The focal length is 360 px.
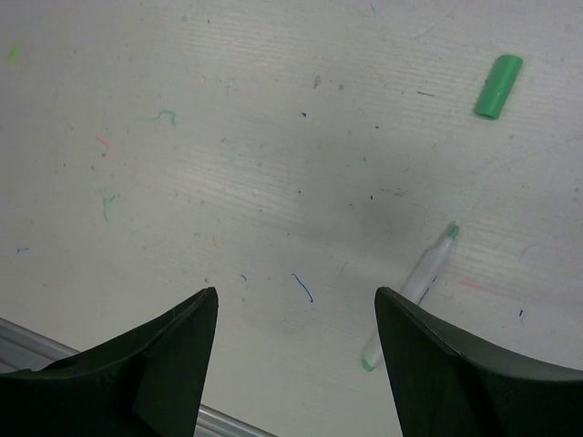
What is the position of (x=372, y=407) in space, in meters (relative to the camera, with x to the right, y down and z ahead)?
(0.053, 0.133, 0.258)

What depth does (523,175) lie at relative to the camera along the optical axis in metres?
0.20

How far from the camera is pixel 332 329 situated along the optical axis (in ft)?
0.82

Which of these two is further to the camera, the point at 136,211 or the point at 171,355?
the point at 136,211

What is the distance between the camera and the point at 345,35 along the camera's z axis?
203 mm

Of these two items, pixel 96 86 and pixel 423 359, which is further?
pixel 96 86

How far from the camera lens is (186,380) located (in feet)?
0.34

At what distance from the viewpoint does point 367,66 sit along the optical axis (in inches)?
8.03

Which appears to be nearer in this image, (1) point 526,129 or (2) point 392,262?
(1) point 526,129

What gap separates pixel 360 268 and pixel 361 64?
0.408 ft

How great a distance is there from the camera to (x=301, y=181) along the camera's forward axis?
0.23m

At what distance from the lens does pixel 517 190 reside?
19.9 cm

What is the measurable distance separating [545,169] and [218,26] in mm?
209

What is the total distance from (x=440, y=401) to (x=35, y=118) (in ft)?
1.09

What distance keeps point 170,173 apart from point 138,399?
0.20m

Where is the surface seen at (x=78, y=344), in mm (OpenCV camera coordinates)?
(-203, 111, 326)

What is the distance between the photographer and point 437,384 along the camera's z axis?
0.266ft

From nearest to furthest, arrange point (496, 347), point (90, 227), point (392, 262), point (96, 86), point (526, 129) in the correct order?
1. point (496, 347)
2. point (526, 129)
3. point (392, 262)
4. point (96, 86)
5. point (90, 227)

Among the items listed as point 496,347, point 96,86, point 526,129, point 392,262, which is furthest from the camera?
point 96,86

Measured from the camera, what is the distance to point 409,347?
100mm

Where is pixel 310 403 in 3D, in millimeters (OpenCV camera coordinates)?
(9, 137, 272)

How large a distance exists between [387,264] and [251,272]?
95 mm

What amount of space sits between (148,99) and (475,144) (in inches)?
8.40
